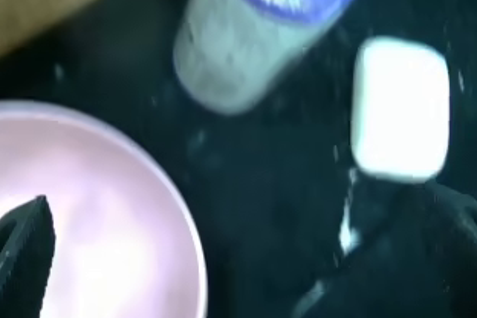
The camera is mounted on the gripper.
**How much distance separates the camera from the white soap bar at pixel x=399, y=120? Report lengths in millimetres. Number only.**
311

